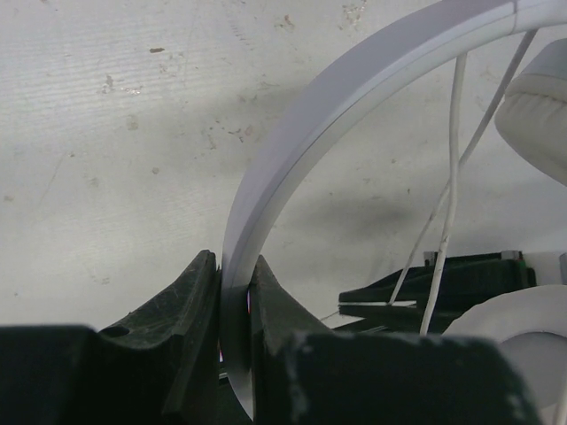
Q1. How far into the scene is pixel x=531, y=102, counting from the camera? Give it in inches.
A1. 4.3 in

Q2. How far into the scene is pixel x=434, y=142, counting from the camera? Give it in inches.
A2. 17.9 in

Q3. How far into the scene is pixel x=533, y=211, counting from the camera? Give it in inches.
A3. 20.8 in

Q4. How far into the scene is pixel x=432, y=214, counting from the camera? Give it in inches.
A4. 18.7 in

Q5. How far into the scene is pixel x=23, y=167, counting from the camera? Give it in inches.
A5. 12.9 in

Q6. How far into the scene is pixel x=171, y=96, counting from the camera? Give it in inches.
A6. 13.9 in

